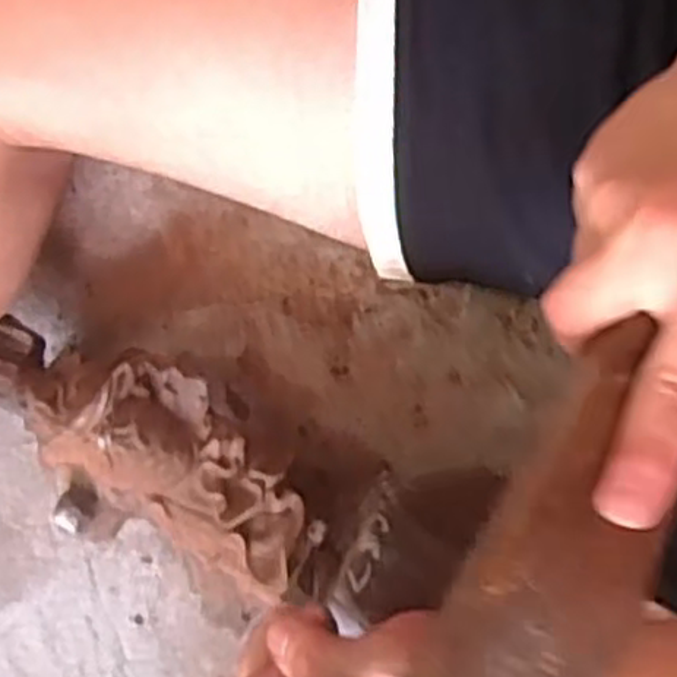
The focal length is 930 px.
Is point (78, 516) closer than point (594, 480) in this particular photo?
No

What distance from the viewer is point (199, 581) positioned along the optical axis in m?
0.520

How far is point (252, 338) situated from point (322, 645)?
24.1 cm

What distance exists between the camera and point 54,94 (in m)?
0.417

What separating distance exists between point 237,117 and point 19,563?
0.301 m

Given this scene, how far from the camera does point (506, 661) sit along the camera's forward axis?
0.276 m

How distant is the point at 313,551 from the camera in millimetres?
512

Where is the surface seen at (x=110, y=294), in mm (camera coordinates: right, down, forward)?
(-142, -27, 567)

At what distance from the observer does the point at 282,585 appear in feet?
1.597

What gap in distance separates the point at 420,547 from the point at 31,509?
0.766ft

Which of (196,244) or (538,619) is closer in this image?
(538,619)

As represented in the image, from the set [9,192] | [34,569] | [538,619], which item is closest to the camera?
[538,619]

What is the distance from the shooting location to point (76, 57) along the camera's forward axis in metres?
0.406

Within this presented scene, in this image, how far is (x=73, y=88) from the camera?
41.5 centimetres

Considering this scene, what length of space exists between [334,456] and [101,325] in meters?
0.162

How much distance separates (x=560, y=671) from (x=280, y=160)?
0.834ft

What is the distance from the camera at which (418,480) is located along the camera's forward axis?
57.6 centimetres

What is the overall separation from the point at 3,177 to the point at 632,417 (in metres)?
0.318

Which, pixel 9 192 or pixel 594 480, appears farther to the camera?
pixel 9 192

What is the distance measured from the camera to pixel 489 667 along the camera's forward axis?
27.5 cm

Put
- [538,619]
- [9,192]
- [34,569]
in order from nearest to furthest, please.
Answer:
1. [538,619]
2. [9,192]
3. [34,569]

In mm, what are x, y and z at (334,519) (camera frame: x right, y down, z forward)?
(-5, 94, 513)

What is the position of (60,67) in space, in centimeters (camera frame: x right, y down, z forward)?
(-12.9, -12.5, 40.9)
